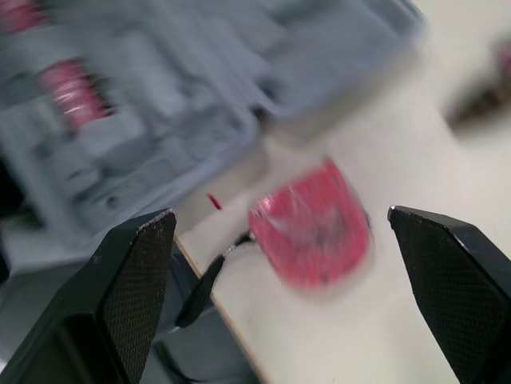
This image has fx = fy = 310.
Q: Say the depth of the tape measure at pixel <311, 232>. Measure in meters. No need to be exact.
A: 0.16 m
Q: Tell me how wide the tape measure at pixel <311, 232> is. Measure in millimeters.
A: 57 mm
